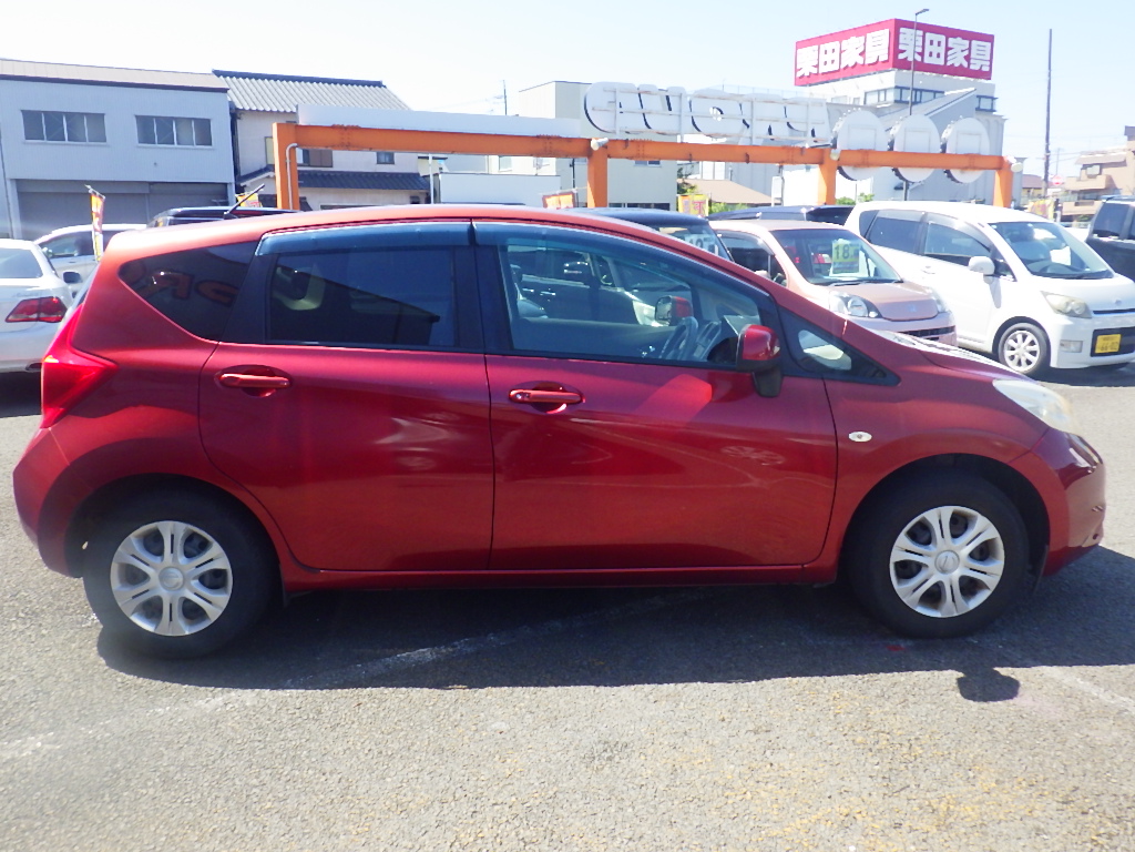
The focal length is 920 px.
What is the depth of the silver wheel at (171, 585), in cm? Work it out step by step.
Edge pixels: (110, 578), (232, 578)
Physical span ≈ 41.3 cm
Span in pixels = 232 − 110 = 122 px
Depth = focal length × physical span / span in pixels = 920 × 41.3 / 122 = 311.4 cm
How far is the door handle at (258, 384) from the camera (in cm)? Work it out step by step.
Edge pixels: (217, 381), (291, 384)
Physical span ≈ 23.2 cm
Span in pixels = √((291 − 217)² + (384 − 381)²) = 74 px
Depth = focal length × physical span / span in pixels = 920 × 23.2 / 74 = 288.4 cm
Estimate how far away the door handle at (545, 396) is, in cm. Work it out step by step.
Edge pixels: (509, 396), (581, 398)
Physical span ≈ 23.3 cm
Span in pixels = √((581 − 509)² + (398 − 396)²) = 72 px
Depth = focal length × physical span / span in pixels = 920 × 23.3 / 72 = 297.7 cm
